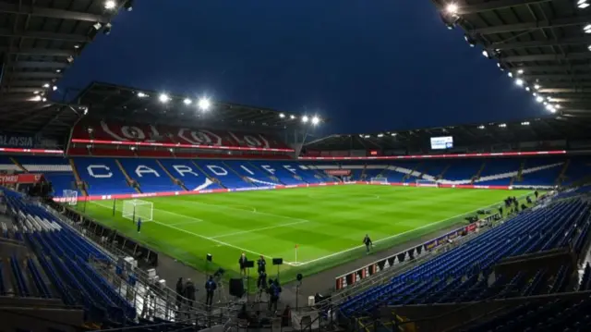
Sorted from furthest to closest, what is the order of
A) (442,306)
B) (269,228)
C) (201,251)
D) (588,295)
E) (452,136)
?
(452,136) > (269,228) > (201,251) > (442,306) > (588,295)

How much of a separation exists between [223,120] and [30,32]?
51.1 meters

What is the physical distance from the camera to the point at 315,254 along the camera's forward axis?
18734 mm

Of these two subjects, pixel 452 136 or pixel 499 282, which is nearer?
pixel 499 282

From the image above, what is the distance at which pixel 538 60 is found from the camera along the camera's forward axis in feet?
59.1

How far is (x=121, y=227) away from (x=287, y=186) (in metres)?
37.5

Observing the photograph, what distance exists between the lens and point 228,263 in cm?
1738

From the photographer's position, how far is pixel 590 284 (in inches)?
274

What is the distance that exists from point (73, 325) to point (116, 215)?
2601cm

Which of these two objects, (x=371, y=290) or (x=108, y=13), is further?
(x=108, y=13)

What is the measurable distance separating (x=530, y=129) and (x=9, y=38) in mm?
68597

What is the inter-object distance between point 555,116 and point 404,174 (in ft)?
105

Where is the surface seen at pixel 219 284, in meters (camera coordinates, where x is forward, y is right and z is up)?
(13.86, -3.19, -4.95)

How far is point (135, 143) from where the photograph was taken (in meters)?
53.0

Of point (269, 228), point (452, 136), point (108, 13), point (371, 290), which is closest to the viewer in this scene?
point (371, 290)

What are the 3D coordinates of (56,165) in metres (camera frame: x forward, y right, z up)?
(44.12, -31.84, 0.12)

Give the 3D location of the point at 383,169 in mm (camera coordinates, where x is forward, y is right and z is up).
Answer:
(78250, 20862, -874)

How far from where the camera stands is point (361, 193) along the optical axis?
4953cm

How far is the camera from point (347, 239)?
21906 millimetres

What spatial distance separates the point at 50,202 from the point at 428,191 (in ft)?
159

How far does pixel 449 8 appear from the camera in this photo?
13000 millimetres

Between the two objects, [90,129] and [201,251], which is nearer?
[201,251]

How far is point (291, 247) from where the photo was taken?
2022 cm
